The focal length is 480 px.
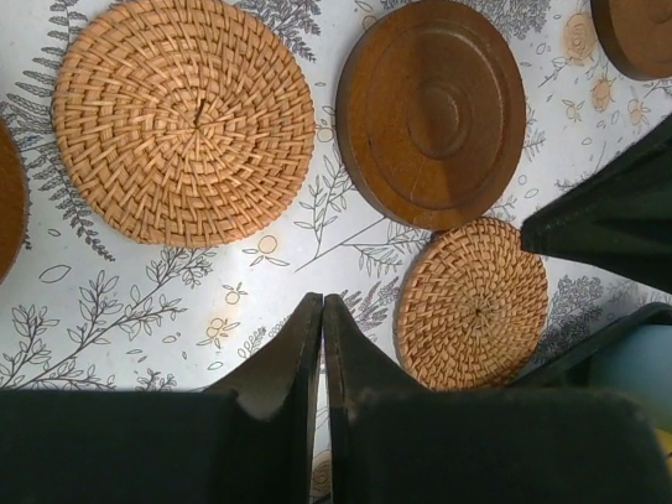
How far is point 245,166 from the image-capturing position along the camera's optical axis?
0.195 meters

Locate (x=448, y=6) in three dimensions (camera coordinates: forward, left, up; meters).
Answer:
(0.225, -0.054, 0.117)

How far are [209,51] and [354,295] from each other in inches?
4.96

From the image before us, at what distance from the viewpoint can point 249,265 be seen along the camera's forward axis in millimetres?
210

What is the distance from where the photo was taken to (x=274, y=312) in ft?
0.715

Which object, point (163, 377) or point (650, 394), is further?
point (650, 394)

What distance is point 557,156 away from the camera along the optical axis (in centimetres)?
28.7

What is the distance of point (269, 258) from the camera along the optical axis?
213 mm

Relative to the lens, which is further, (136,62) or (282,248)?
(282,248)

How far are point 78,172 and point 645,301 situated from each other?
370 mm

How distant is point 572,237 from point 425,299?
0.258ft

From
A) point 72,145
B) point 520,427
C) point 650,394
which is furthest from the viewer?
point 650,394

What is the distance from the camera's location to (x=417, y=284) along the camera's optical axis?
24.8 cm

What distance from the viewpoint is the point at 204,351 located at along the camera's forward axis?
0.676 feet

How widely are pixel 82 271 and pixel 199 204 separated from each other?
5.0cm

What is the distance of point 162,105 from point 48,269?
0.241 feet

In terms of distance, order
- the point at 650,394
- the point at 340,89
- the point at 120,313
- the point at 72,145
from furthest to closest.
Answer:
the point at 650,394, the point at 340,89, the point at 120,313, the point at 72,145

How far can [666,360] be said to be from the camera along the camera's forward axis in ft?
0.925

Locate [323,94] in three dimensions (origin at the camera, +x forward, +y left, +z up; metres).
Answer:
(0.213, 0.006, 0.070)

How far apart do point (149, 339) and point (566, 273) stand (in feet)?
0.819

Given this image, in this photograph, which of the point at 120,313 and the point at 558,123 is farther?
the point at 558,123

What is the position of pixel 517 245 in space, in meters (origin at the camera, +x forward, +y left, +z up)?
(0.272, -0.103, 0.004)

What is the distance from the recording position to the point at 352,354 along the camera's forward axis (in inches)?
3.73
